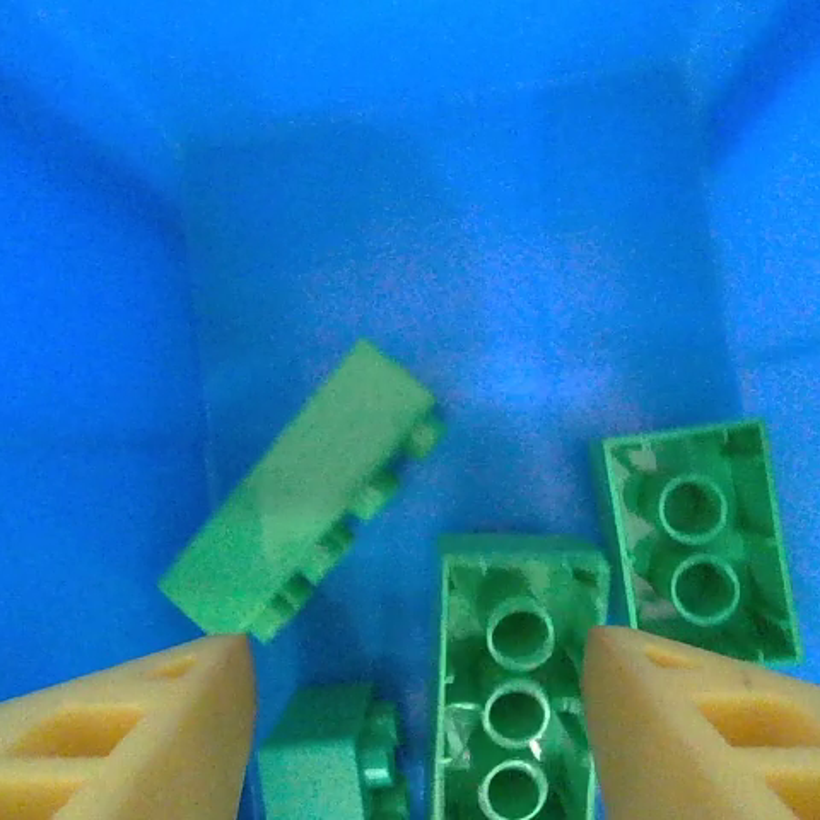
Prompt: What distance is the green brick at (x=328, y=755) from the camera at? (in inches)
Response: Around 4.9in

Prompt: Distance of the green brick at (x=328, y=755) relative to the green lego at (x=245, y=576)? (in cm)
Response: Around 3.7cm

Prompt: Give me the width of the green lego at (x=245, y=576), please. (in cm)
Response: Around 2.4cm

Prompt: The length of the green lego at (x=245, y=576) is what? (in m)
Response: Around 0.063m

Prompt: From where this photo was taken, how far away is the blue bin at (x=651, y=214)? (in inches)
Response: Around 6.1in

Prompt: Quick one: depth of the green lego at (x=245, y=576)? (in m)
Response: Around 0.128m

